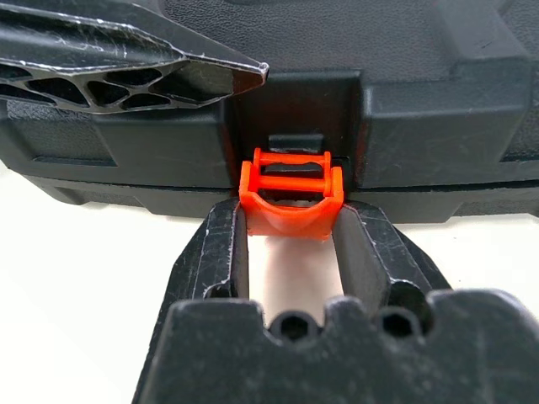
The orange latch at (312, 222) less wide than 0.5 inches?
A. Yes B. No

B

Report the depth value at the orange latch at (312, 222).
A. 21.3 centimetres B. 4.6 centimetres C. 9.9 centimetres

C

